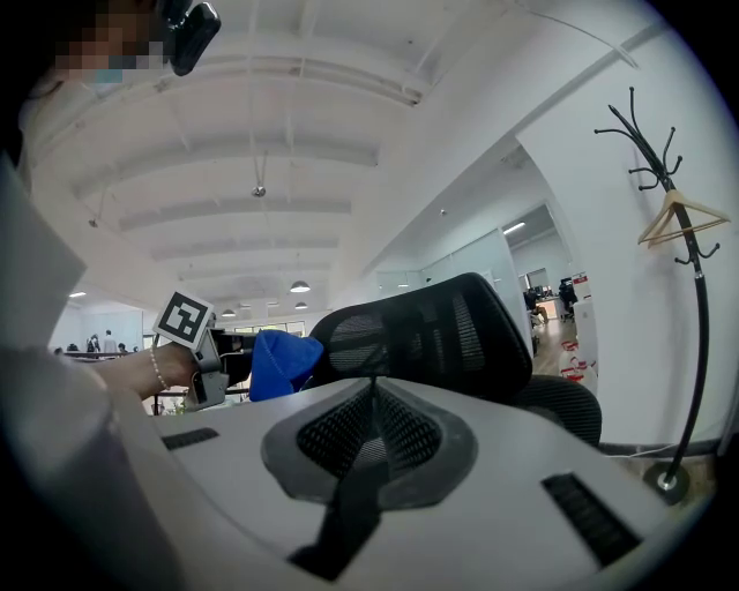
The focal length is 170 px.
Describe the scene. A fisheye view shows a bright white office with a black mesh chair in the middle and a black coat stand holding wooden hangers on the right. On the left, a person wearing a beaded bracelet has a device with a black-and-white square marker at the wrist, next to a piece of blue cloth. More rooms and people are visible in the background.
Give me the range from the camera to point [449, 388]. 0.19 metres
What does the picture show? It shows a wide-angle view of an office where a person with a marker-tagged device on their arm has a blue cloth beside a black mesh chair.
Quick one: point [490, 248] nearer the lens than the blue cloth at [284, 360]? no
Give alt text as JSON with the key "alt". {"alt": "Fisheye view of a white office with a black mesh chair, a blue cloth by a hand-worn device, and a coat stand"}
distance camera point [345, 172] 2.70 metres
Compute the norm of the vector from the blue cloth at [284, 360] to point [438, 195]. 1.79 metres
